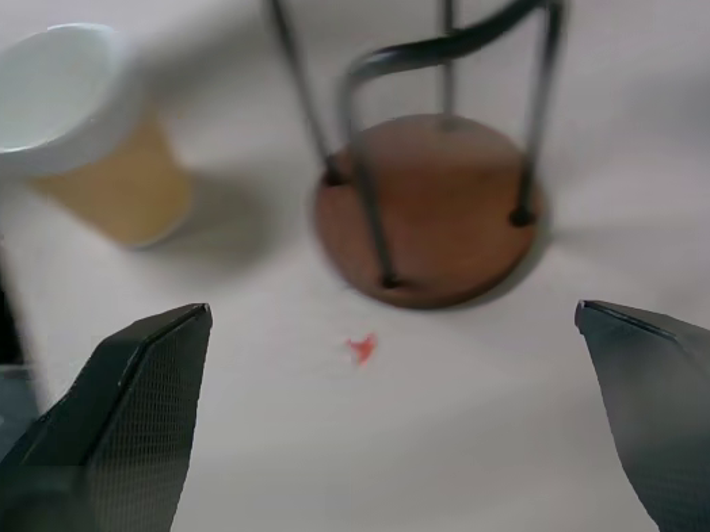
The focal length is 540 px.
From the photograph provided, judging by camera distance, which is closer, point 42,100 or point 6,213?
point 42,100

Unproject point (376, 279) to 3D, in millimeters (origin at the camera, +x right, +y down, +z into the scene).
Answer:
(9, 6, 225)

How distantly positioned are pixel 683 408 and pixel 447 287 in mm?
147

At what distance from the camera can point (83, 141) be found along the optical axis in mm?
199

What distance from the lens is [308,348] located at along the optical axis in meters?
0.22

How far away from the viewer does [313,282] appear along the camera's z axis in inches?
9.17

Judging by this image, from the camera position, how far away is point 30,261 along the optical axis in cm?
26.4

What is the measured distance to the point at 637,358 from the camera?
8.3 centimetres

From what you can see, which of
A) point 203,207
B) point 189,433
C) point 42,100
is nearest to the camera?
point 189,433

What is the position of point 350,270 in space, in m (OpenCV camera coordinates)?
(-0.002, 0.002, 0.229)

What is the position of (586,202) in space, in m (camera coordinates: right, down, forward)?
(0.100, -0.028, 0.233)

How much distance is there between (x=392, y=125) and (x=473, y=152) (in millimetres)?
43

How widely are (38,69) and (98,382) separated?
211 mm

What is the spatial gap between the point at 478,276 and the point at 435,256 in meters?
0.02

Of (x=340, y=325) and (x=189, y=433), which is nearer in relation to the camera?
(x=189, y=433)

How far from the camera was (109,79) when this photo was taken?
203mm

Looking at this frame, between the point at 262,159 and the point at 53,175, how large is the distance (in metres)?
0.10

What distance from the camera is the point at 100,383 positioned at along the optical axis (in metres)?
0.07

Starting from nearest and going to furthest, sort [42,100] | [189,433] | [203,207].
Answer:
[189,433]
[42,100]
[203,207]

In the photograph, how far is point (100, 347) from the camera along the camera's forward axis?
0.07 metres

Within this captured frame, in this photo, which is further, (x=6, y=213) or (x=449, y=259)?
(x=6, y=213)

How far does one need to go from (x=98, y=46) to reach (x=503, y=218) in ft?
0.61

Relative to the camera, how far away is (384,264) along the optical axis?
0.22 metres
